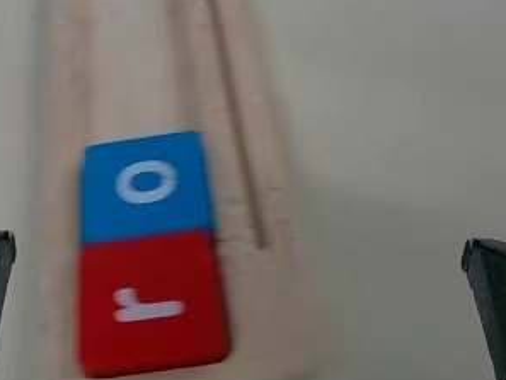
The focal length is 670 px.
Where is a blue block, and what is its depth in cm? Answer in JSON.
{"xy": [143, 184], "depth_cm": 15.5}
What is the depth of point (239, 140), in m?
0.172
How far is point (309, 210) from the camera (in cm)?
15.9
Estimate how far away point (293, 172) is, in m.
0.167
